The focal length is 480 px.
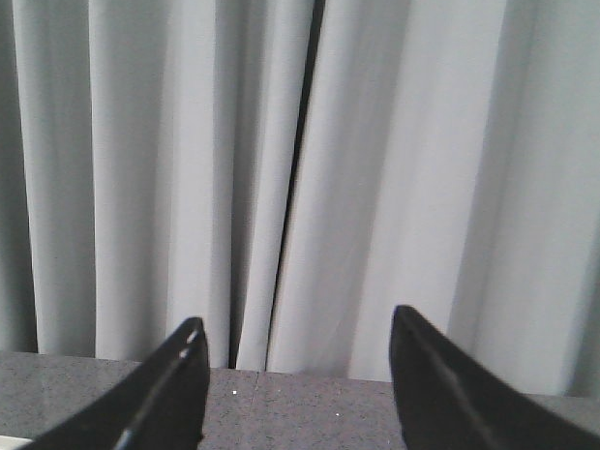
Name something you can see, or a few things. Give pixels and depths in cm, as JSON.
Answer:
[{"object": "pale pleated curtain", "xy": [375, 169], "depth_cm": 63.3}]

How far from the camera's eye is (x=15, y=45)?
1.859 feet

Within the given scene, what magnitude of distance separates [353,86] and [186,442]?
0.537 m

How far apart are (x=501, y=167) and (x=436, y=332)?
1.905ft

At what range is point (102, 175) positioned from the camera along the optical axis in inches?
23.67

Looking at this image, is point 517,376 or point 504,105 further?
point 517,376

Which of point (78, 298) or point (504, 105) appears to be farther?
point (78, 298)

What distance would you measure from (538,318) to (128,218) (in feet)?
1.867

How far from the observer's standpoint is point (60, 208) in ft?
2.129

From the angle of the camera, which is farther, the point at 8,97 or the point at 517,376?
the point at 517,376

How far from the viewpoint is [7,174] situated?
642 millimetres

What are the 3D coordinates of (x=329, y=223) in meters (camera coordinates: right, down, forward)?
(0.038, -0.003, 0.620)

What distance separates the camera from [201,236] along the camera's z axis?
0.616 m

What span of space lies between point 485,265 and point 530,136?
179 mm

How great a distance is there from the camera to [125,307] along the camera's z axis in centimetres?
66.2

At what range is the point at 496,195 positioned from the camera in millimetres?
633

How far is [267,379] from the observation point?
64.7 cm

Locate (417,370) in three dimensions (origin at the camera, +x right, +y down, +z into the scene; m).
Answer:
(0.023, 0.028, 0.093)
